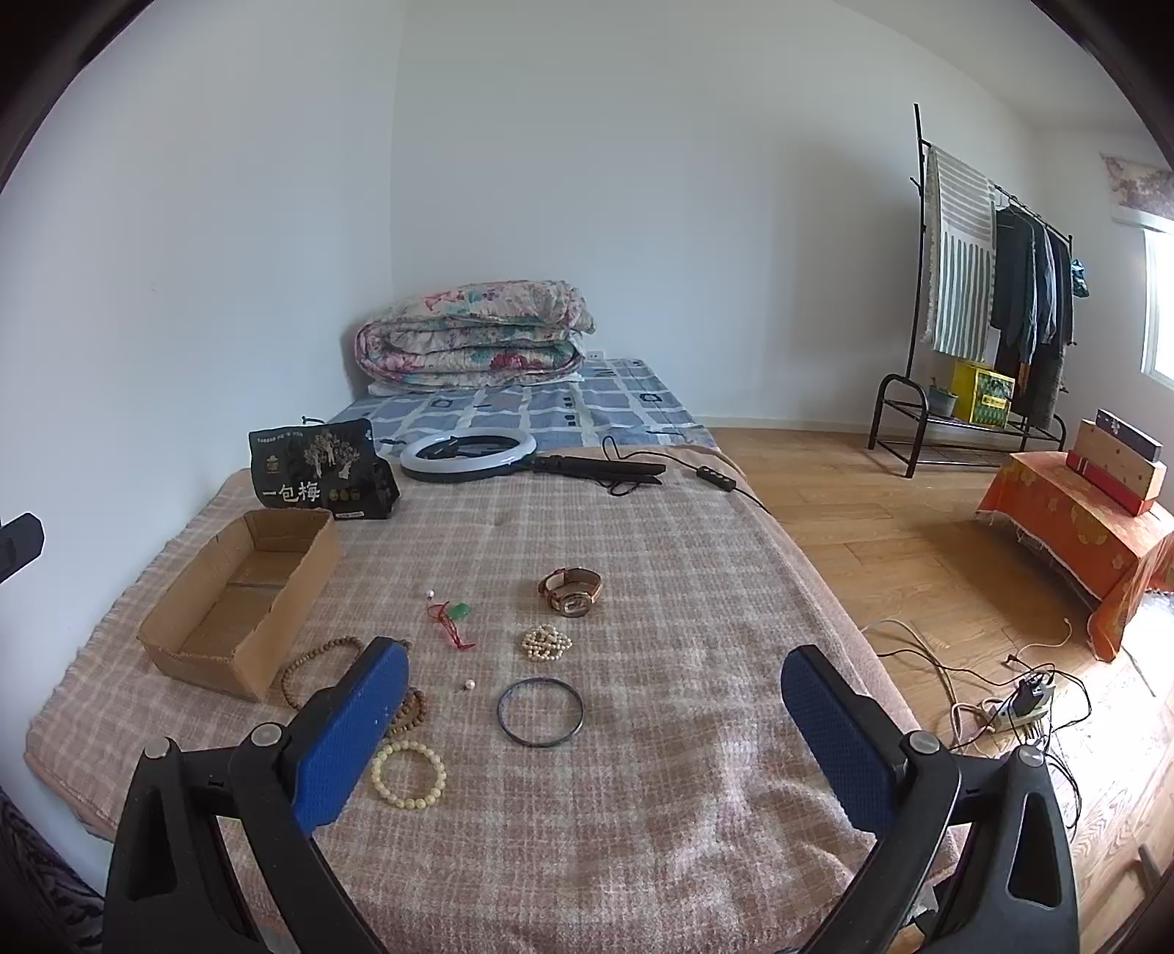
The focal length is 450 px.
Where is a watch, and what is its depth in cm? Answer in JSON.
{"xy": [571, 591], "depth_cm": 47.1}
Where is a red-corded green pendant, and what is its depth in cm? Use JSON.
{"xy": [454, 614], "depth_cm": 43.7}
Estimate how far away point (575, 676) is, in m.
0.374
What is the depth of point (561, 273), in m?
1.646
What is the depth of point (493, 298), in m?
1.224
